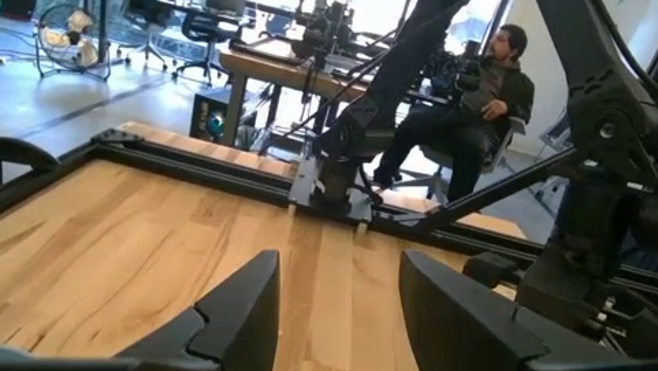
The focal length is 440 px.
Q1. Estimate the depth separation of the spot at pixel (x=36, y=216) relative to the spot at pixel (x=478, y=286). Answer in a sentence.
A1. The spot at pixel (x=36, y=216) sits deeper in the scene than the spot at pixel (x=478, y=286), by 408 millimeters.

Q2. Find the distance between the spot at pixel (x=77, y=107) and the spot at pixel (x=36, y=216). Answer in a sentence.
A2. distance from the spot at pixel (x=77, y=107) to the spot at pixel (x=36, y=216) is roughly 3290 millimeters

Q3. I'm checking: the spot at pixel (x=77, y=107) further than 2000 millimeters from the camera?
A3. yes

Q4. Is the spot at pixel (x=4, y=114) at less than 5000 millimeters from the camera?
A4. yes

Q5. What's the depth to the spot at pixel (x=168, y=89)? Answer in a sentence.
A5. The depth of the spot at pixel (x=168, y=89) is 4347 millimeters.

